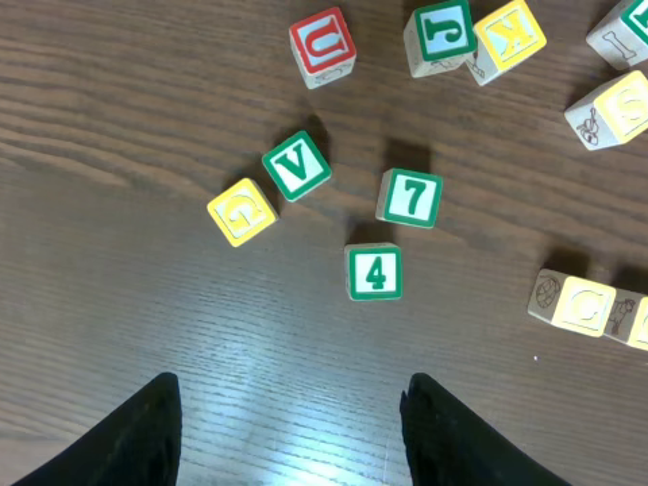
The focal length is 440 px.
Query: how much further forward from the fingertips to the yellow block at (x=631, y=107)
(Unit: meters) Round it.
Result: 0.18
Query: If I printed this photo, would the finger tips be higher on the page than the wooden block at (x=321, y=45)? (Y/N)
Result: N
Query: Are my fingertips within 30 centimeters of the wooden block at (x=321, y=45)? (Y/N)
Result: Y
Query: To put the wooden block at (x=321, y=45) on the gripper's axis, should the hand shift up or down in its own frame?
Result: up
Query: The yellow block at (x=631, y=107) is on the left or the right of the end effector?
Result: right
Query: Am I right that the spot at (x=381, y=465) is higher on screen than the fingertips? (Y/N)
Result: N
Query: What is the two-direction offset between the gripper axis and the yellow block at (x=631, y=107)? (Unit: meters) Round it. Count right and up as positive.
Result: 0.19, 0.03
